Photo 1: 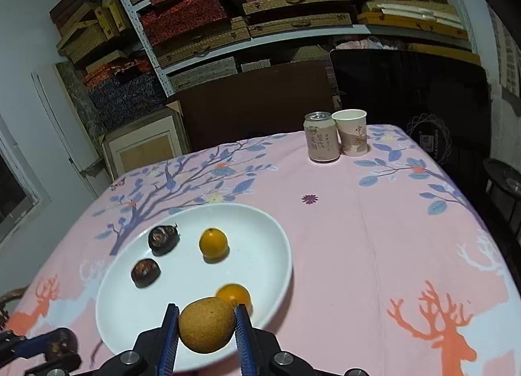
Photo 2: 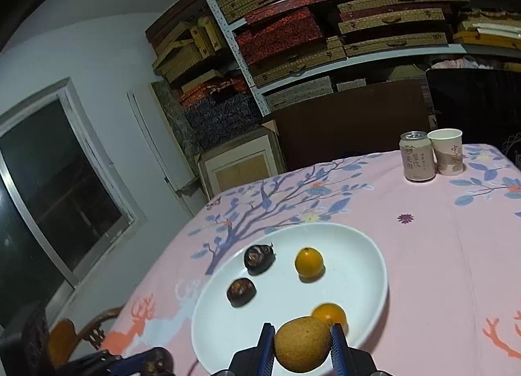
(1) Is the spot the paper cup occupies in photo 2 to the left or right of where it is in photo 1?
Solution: Right
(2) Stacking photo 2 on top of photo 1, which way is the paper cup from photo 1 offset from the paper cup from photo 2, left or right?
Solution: Left
